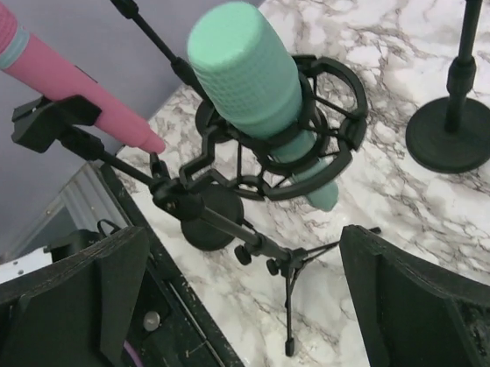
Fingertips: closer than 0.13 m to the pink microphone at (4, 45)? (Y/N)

N.

